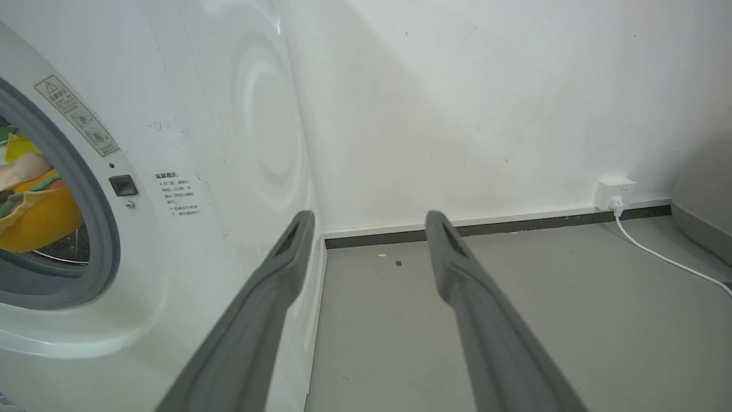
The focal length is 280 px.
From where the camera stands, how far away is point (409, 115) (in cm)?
74.9

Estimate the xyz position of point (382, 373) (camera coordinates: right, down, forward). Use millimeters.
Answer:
(40, 346, 571)

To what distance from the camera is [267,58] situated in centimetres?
49.6

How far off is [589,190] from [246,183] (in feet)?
3.280

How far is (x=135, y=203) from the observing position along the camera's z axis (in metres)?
0.297

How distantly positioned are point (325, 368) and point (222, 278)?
38.4 centimetres

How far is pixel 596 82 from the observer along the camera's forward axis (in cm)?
71.8

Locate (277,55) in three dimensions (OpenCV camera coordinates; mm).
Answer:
(-171, -297, 562)

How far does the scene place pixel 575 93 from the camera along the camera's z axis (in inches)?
28.78

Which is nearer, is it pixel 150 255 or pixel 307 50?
pixel 150 255

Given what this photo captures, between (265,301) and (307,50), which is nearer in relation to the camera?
(265,301)

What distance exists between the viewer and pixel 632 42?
671mm

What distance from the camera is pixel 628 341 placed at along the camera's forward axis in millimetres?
569

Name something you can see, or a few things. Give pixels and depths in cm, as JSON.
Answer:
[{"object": "round grey rubber seal", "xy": [99, 229], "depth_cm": 31.0}]

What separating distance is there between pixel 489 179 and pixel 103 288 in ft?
2.890

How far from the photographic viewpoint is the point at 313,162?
0.804 metres

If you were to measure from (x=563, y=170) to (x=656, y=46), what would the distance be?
374 millimetres

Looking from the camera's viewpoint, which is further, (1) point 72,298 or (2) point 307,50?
(2) point 307,50
